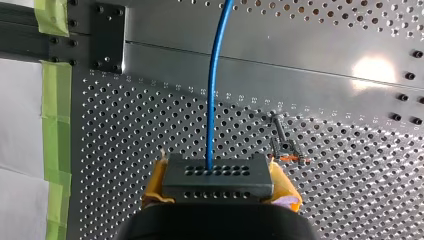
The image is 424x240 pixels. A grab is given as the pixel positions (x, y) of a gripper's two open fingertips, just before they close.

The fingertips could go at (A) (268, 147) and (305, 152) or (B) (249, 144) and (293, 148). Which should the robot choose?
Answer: A

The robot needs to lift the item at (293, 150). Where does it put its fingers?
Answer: [[286, 161], [287, 137]]

